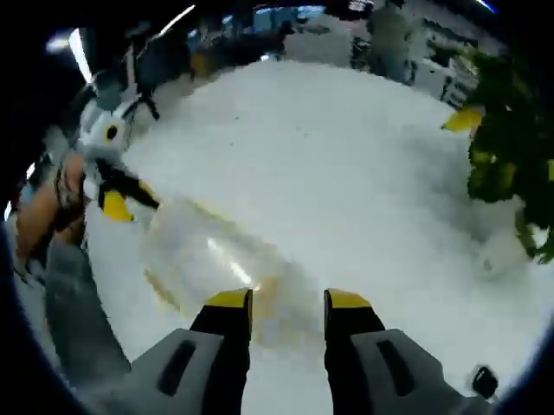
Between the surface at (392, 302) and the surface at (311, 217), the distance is seventeen centimetres.
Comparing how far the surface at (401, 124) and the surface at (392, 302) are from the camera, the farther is the surface at (401, 124).
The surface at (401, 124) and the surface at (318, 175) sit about thirty-one centimetres from each other.
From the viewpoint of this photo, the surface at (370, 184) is twenty-eight centimetres away.
